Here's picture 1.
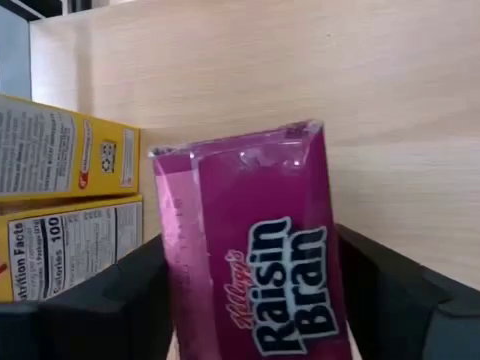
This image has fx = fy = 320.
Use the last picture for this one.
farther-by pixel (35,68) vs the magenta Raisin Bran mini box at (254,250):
17 centimeters
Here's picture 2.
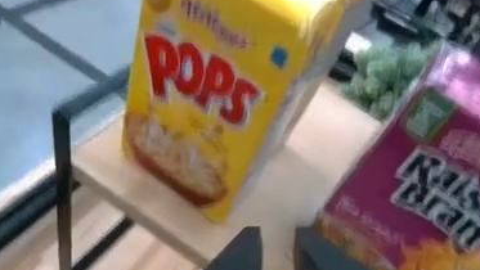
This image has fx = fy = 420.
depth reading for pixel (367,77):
49 centimeters
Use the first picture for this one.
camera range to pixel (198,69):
21 centimeters
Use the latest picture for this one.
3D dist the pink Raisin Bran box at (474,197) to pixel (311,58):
8 centimeters
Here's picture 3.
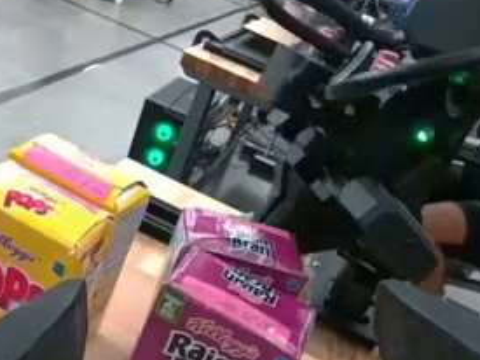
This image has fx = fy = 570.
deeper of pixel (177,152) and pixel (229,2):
Pixel (229,2)
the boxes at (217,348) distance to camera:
26 centimeters
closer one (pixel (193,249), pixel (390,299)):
Pixel (390,299)
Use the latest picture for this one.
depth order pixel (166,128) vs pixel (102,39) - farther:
Pixel (102,39)
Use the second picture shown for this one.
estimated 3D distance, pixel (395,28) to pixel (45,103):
194 centimeters
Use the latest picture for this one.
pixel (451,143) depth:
33 centimeters
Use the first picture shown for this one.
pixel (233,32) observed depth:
20 centimeters
